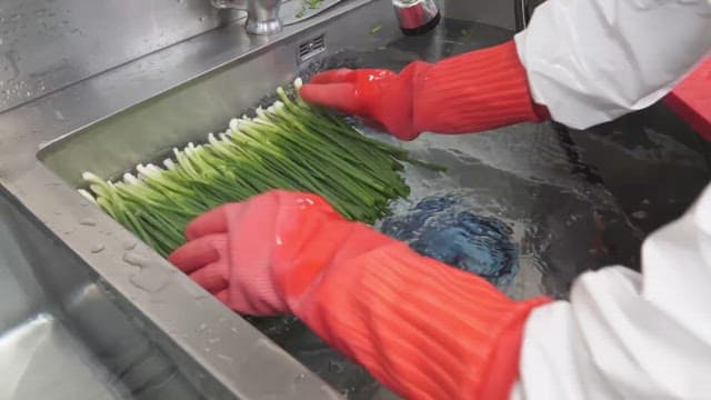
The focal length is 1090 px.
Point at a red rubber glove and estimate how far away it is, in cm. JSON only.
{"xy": [434, 95], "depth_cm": 139.2}
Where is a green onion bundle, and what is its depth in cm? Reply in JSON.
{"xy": [257, 170], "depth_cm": 140.7}
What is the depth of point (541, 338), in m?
0.951
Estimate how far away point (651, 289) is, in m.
0.898
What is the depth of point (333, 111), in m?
1.488
